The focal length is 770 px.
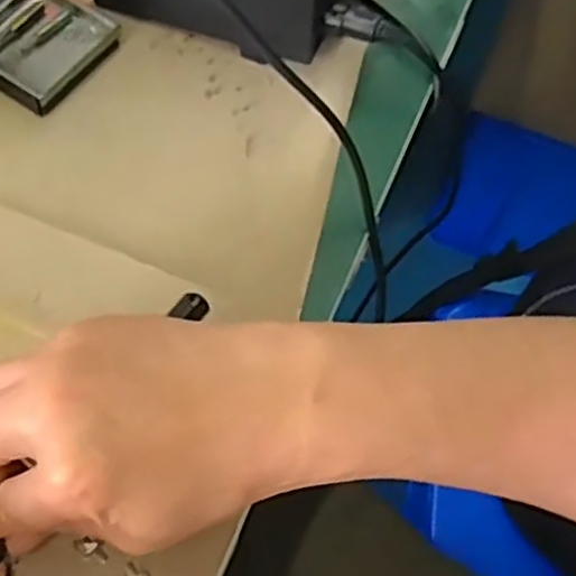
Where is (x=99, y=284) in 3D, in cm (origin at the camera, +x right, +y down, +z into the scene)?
(-9.6, -0.1, 38.0)

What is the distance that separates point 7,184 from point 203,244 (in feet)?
0.366

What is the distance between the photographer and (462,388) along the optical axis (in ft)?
0.958

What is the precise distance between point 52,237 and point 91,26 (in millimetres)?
137

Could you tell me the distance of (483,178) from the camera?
3.838 ft

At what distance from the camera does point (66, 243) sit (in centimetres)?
38.9

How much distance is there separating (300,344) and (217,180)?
161 millimetres

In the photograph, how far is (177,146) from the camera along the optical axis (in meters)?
0.426

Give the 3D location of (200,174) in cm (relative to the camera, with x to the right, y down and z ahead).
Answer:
(-4.9, -6.1, 41.9)

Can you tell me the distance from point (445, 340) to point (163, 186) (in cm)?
18.3

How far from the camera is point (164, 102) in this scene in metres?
0.440

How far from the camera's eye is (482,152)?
1.133m

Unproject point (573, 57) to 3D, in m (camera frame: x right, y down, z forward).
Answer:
(0.315, -0.256, 0.927)

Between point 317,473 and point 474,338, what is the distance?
8.2 cm

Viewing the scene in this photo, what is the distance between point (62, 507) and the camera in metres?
0.250

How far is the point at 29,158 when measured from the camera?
1.356 feet

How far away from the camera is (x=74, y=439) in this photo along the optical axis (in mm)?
246
